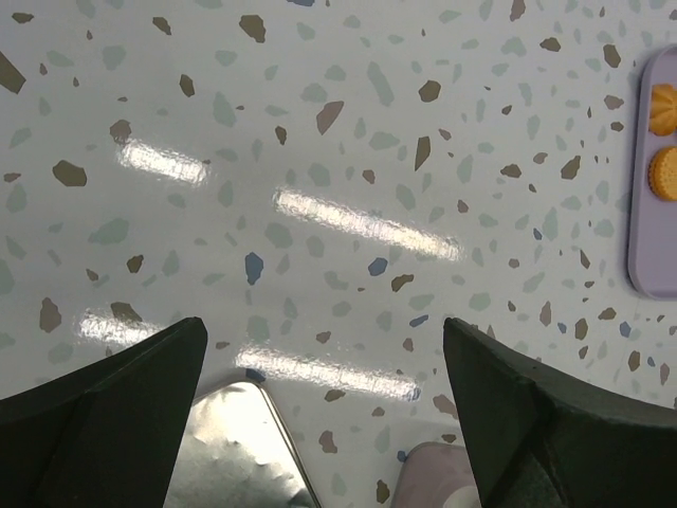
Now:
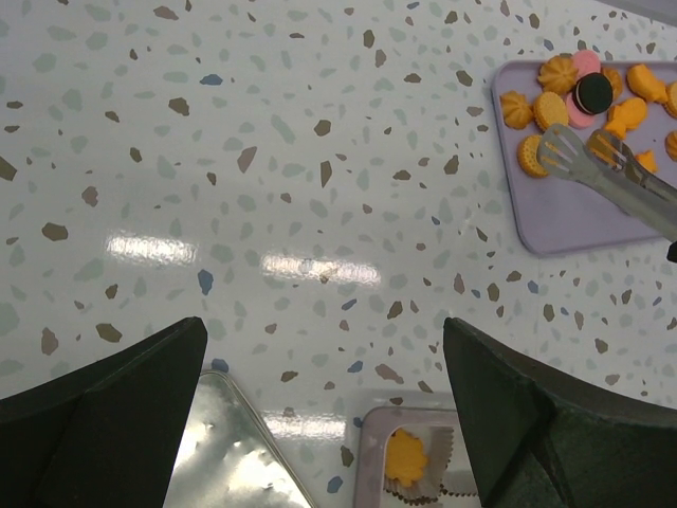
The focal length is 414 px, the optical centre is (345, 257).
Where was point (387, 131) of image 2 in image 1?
[506, 111]
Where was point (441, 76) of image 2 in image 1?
[585, 48]
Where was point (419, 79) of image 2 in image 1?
[558, 48]
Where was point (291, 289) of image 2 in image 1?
[355, 293]
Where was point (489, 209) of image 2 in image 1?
[600, 229]
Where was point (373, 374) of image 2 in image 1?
[430, 405]
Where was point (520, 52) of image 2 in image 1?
out of view
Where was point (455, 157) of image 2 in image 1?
[577, 158]
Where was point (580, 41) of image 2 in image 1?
out of view
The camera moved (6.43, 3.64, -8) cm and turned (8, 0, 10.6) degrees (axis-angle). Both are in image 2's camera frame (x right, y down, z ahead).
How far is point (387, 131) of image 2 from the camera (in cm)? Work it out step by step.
In image 1: (506, 111)
Lens distortion: small
Corrected for the turn = (506, 111) rotated by (-8, 0, -10.6) degrees = (476, 148)
Disparity in x = 476 - 387 = 89 px
Pixels from centre = 476 - 345 = 131 px
Depth = (focal length * move right - pixels from centre * move ahead) / disparity = (414 * 6.43 - 131 * (-8)) / 89 = (2662.02 - (-1048)) / 89 = 3710.02 / 89 = 41.7 cm
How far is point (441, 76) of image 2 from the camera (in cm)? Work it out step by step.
In image 1: (585, 48)
Lens distortion: small
Corrected for the turn = (585, 48) rotated by (-8, 0, -10.6) degrees = (535, 79)
Disparity in x = 535 - 441 = 94 px
Pixels from centre = 535 - 345 = 190 px
Depth = (focal length * move right - pixels from centre * move ahead) / disparity = (414 * 6.43 - 190 * (-8)) / 94 = (2662.02 - (-1520)) / 94 = 4182.02 / 94 = 44.5 cm
